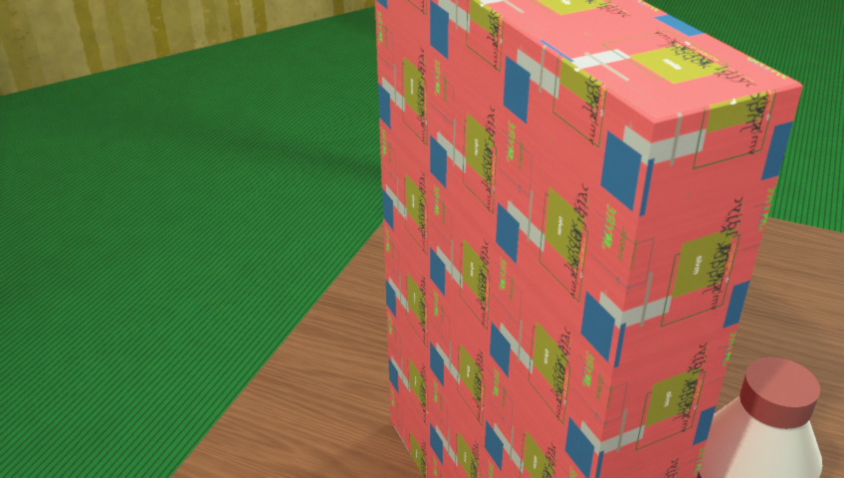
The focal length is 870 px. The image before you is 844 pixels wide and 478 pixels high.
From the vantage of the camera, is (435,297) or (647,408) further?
(435,297)

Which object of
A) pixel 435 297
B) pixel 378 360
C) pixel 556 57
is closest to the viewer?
pixel 556 57

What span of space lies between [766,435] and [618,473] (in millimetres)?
96

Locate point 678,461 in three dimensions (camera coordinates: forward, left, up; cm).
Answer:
(32.7, -9.6, -8.3)

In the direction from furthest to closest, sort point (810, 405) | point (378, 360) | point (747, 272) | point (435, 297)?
point (378, 360), point (435, 297), point (810, 405), point (747, 272)

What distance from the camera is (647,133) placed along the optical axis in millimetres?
229

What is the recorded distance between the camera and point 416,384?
470mm

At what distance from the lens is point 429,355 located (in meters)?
0.44

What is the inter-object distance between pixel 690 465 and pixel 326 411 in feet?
0.88

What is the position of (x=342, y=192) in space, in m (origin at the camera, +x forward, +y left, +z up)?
(2.340, 0.213, 0.124)

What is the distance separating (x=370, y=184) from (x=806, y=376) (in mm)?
2033

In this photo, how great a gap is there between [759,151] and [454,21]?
12.1cm

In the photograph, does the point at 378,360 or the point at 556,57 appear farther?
the point at 378,360

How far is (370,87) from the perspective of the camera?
2869 mm

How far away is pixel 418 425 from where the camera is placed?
48.6cm

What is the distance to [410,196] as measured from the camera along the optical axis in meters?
0.41

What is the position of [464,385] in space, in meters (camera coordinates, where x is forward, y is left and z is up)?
(0.403, -0.020, -0.068)

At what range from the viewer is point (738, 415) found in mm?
381

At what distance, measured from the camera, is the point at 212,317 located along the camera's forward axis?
1.92 metres

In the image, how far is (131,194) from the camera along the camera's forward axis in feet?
7.67

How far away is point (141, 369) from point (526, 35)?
166.6cm

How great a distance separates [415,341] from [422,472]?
96 mm

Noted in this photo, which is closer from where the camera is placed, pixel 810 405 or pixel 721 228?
pixel 721 228
